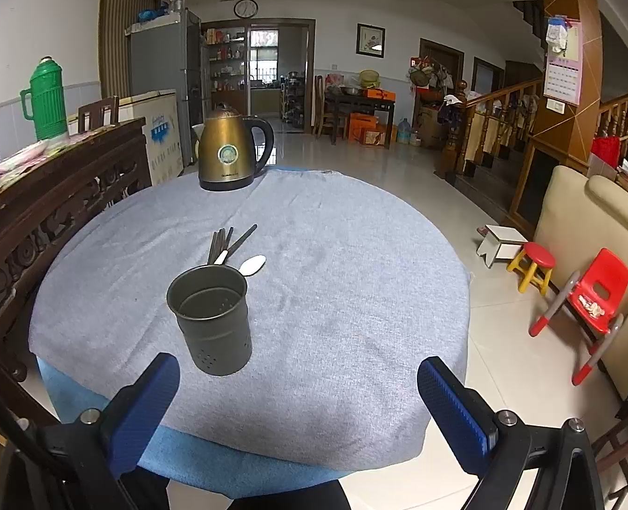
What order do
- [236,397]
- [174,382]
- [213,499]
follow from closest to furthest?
[174,382] → [236,397] → [213,499]

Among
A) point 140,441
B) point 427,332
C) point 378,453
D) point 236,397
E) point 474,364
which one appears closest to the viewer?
point 140,441

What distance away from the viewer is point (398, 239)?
0.577m

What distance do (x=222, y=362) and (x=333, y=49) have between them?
498.1 cm

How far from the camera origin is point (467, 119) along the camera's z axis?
262.9cm

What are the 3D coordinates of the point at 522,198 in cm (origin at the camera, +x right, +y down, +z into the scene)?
(180.6, -51.3, 197.0)

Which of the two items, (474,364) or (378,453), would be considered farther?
(474,364)

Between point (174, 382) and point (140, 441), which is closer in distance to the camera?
point (140, 441)

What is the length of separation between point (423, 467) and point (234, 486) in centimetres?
81.4

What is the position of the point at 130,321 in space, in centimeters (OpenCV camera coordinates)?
(-26.4, 9.3, 34.3)

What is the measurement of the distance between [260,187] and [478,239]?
6.034 ft

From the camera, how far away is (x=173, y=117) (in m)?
2.232

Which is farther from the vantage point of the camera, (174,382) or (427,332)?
(427,332)

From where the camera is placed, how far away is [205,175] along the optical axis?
725 mm

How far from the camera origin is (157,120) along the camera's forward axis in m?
1.833

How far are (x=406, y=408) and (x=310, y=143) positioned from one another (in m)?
4.065

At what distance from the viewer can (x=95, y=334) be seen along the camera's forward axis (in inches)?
12.30

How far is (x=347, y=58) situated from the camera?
12.858 feet

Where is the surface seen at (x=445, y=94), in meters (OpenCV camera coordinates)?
(2.475, -3.005, 4.318)

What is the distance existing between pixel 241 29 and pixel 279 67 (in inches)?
39.37

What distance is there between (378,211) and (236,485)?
0.625m

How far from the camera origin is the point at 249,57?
3855 millimetres

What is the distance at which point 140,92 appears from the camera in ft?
7.466
